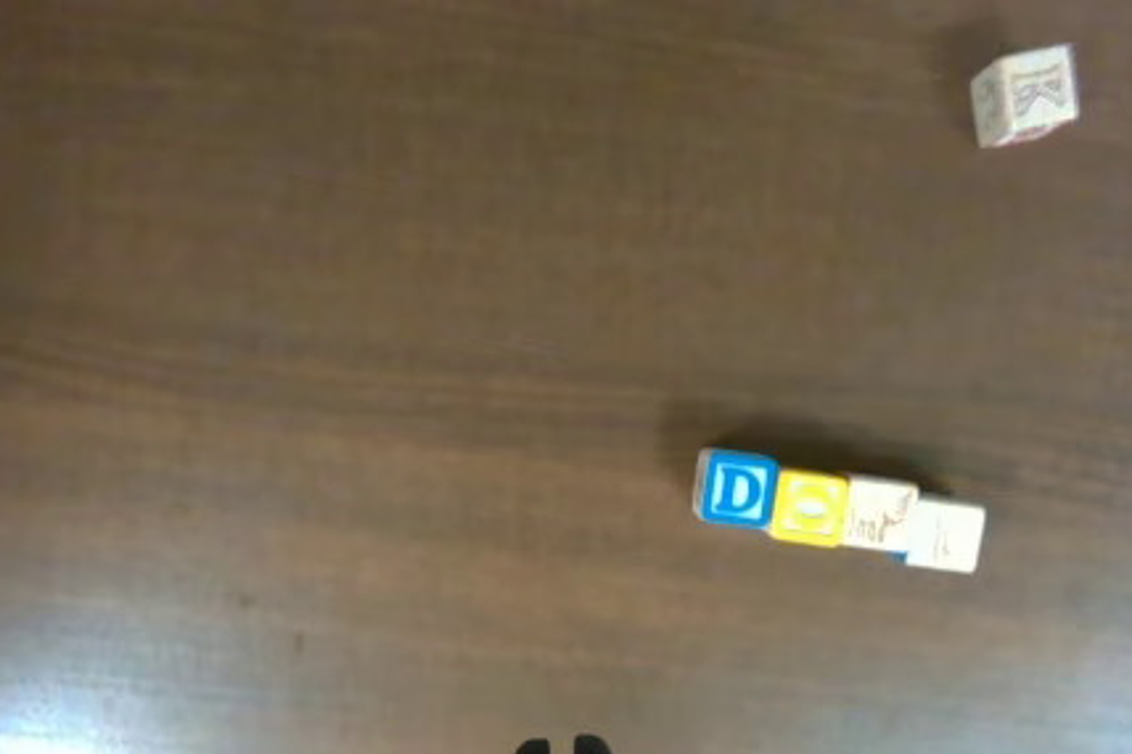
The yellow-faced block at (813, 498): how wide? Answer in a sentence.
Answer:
For the yellow-faced block at (813, 498), the width is 1.2 in.
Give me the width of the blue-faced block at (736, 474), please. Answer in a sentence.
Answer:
The span of the blue-faced block at (736, 474) from edge to edge is 1.4 in.
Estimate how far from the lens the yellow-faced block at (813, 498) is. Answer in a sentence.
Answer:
The camera is separated from the yellow-faced block at (813, 498) by 14.7 in.
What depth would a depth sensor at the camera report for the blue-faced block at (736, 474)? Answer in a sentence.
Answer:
The distance between the lens and the blue-faced block at (736, 474) is 14.7 in.
